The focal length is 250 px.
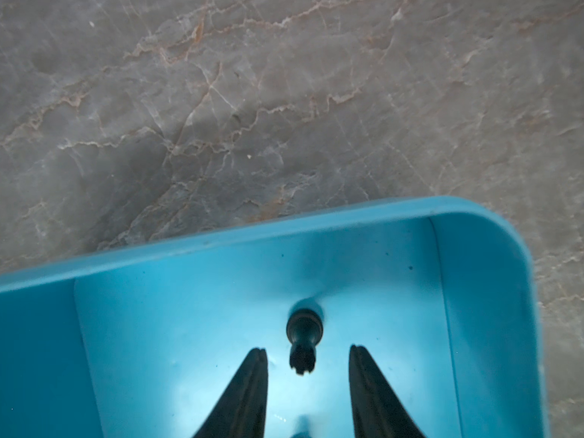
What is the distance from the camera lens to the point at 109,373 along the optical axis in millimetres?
136

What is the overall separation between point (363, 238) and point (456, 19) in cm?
10.4

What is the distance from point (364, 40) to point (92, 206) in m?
0.15

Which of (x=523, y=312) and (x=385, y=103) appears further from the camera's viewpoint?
(x=385, y=103)

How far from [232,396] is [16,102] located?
16.7 cm

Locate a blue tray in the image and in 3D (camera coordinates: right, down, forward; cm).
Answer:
(501,303), at (6.4, 2.4, 7.3)

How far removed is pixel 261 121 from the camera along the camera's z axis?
4.82 inches

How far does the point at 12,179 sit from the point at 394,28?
200mm

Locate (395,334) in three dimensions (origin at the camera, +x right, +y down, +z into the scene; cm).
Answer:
(5.1, 5.3, 12.2)

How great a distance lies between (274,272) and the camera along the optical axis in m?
0.12

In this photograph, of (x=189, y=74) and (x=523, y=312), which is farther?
(x=189, y=74)

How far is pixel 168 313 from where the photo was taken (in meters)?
0.13

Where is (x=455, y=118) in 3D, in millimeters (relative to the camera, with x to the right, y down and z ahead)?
(77, -44, 114)

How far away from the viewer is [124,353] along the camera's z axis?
13.5 cm

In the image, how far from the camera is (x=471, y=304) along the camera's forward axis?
0.09m

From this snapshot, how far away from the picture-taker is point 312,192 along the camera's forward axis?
12.3 cm

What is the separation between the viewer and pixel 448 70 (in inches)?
4.45
